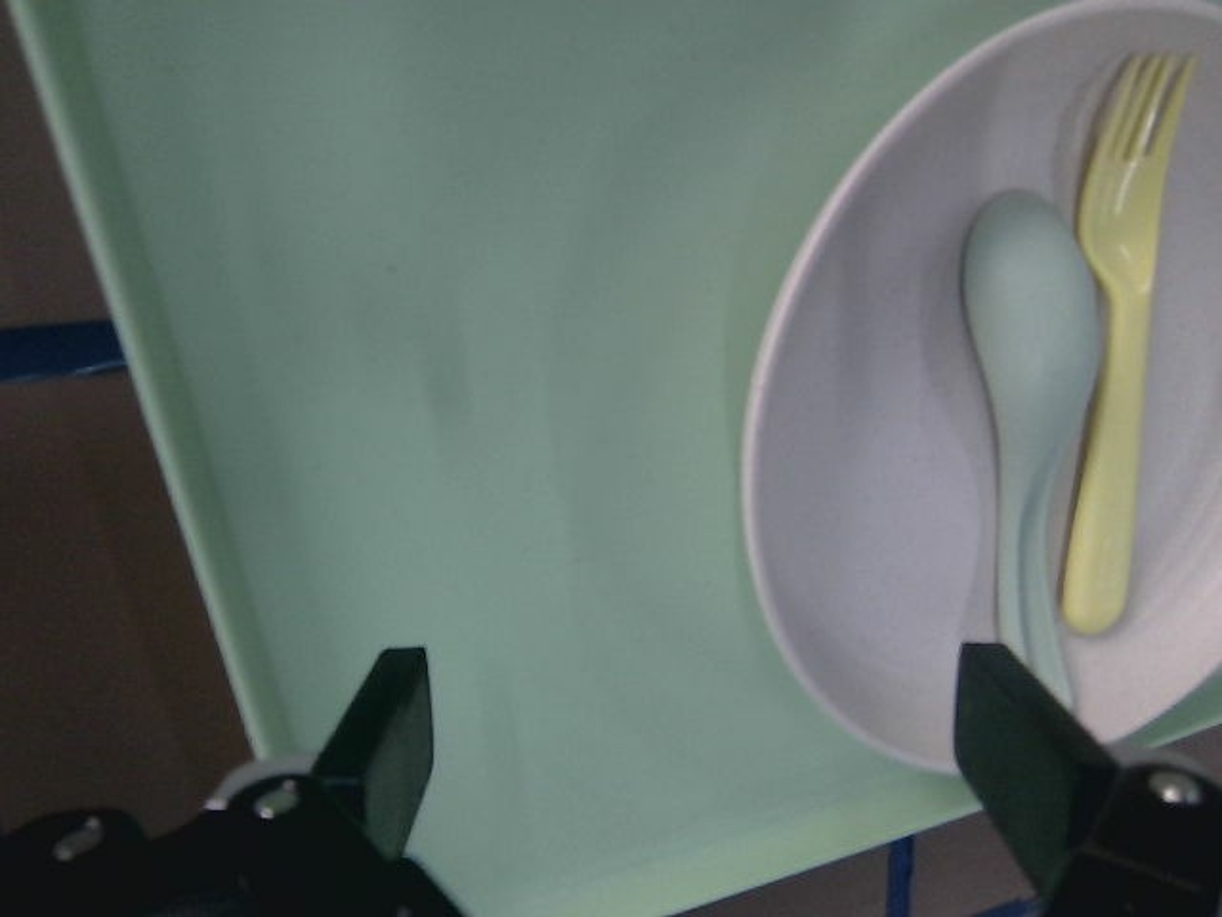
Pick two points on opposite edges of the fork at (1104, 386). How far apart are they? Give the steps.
Actual size ≈ 15.4 cm
Endpoints: (1074, 630), (1146, 55)
Size in pixels = sqrt((1146 - 1074)^2 + (630 - 55)^2) = 579 px
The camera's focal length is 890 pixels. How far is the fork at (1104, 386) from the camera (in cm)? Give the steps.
Depth = focal length * actual size / size in pixels = 890 * 15.4 / 579 = 23.7 cm
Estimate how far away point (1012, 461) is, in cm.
23.3
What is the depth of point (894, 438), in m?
0.226
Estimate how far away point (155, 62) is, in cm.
15.7
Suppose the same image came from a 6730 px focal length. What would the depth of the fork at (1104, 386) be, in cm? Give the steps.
Depth = focal length * actual size / size in pixels = 6730 * 15.4 / 579 = 179.0 cm
